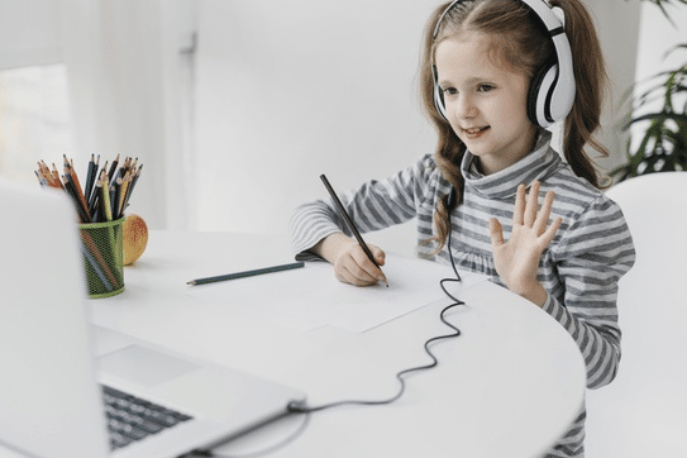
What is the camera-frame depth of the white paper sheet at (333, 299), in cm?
120.8
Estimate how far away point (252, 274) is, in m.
1.287
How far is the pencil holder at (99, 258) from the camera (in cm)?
119.3
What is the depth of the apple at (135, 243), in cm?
132.4
